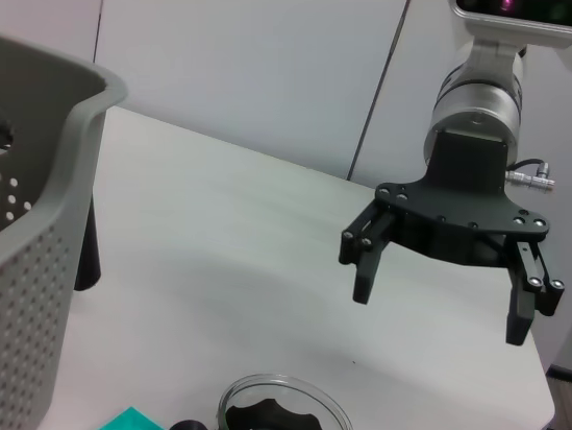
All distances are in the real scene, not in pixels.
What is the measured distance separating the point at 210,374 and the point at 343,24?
52.6cm

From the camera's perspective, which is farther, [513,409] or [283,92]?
[283,92]

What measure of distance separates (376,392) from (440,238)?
0.498 ft

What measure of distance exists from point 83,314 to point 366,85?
51.2cm

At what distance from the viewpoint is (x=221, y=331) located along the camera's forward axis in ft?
1.561

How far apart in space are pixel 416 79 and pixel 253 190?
259 millimetres

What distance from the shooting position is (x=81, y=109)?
252 millimetres

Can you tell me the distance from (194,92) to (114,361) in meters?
0.528

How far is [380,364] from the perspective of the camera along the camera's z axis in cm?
49.4

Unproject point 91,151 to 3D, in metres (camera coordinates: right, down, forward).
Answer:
(-0.085, -0.027, 0.274)

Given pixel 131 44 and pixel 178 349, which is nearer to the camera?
pixel 178 349

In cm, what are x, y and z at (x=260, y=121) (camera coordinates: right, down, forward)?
(-3.4, -12.8, 87.2)

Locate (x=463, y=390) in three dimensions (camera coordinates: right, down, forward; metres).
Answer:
(0.136, 0.135, 0.493)

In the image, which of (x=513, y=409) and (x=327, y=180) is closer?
(x=513, y=409)

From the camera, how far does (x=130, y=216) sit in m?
0.605

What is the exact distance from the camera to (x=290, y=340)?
1.608ft

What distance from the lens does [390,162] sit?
864 millimetres

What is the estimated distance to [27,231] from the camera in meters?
0.229

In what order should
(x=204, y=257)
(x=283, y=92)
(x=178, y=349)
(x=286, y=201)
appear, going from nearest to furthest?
(x=178, y=349) < (x=204, y=257) < (x=286, y=201) < (x=283, y=92)

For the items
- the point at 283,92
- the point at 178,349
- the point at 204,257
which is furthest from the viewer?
the point at 283,92

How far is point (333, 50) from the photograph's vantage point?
0.819 m

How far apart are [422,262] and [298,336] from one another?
237 millimetres

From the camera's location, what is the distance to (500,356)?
0.553 metres
